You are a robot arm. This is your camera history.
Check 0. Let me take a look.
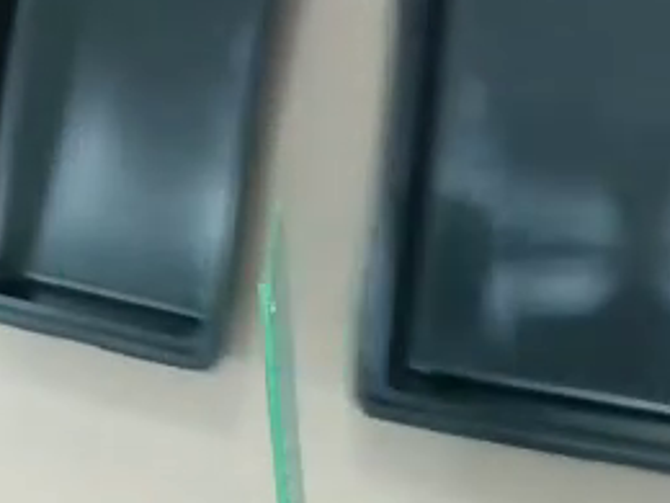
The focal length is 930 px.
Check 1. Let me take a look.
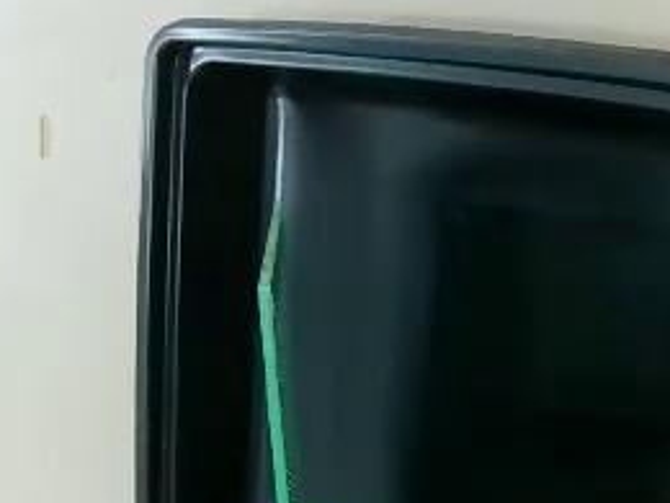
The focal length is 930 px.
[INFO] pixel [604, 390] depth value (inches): 7
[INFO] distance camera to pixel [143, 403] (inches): 8
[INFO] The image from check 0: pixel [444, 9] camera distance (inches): 12
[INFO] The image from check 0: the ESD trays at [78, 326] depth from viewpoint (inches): 13
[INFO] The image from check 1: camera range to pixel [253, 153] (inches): 8
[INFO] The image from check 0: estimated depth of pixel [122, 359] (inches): 14
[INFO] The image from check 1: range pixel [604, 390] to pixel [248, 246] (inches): 3
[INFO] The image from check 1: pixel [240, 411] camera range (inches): 9
